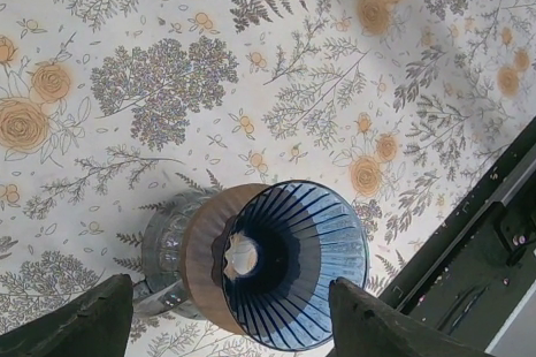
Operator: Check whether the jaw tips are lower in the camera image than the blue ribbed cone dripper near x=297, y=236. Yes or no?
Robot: Yes.
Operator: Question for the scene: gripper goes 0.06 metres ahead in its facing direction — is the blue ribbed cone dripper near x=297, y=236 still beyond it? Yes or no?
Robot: yes
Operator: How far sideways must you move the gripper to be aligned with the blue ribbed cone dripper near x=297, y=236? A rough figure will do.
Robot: Roughly 4 centimetres to the right.
